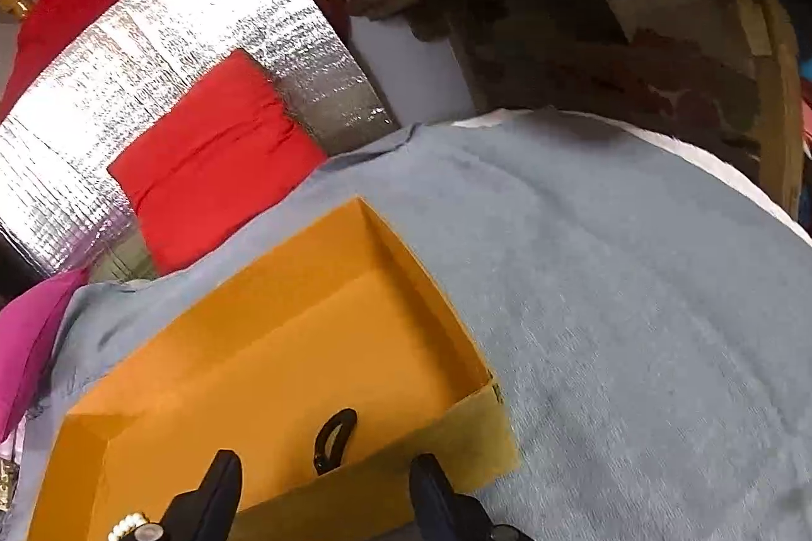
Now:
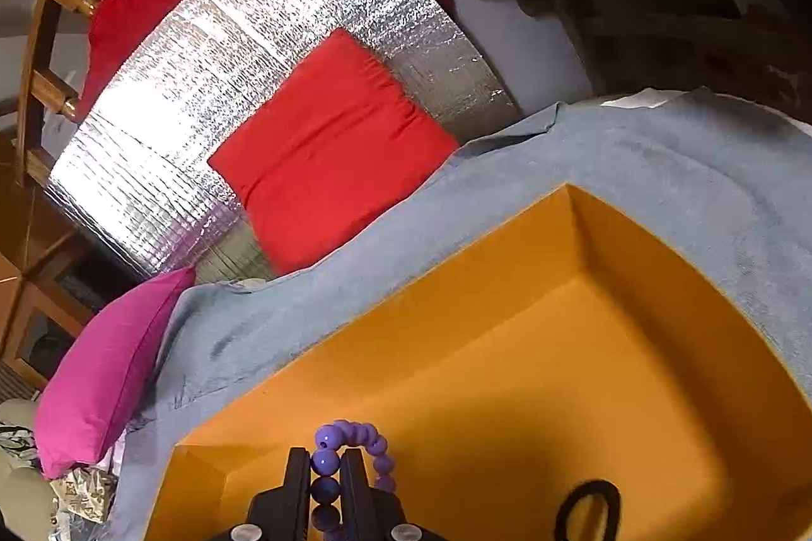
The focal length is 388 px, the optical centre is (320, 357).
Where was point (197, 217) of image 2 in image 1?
[94, 221]
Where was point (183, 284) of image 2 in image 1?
[76, 283]
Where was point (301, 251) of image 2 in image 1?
[182, 254]
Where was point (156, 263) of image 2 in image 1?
[55, 264]
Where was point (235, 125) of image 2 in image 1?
[134, 136]
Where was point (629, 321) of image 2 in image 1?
[400, 298]
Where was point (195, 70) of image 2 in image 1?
[105, 82]
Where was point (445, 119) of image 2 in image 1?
[325, 135]
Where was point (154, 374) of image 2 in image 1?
[49, 366]
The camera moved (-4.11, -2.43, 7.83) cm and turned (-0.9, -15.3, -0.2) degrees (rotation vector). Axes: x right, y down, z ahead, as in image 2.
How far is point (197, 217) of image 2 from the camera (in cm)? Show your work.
Match in image 1: (94, 221)
Lens distortion: too large to triangulate
Estimated depth: about 87.0 cm
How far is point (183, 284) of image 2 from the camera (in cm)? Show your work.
Match in image 1: (76, 283)
Lens distortion: too large to triangulate
Estimated depth: about 66.5 cm
